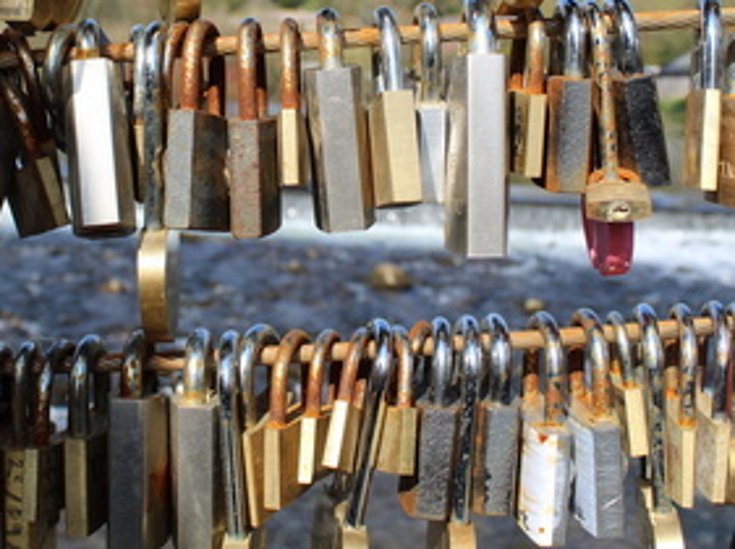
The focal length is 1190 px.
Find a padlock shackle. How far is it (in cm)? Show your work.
Position in the image: (249, 71)
Edge pixels: (249, 19), (252, 118)
Span in the image = √((252 - 249)² + (118 - 19)²) = 99 px
True span ≈ 3.2 cm
Distance from the camera = focal length × true span / span in the image = 1190 × 3.2 / 99 = 38.5 cm
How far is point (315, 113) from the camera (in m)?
0.37
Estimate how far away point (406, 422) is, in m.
0.39
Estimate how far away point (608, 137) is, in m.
0.37
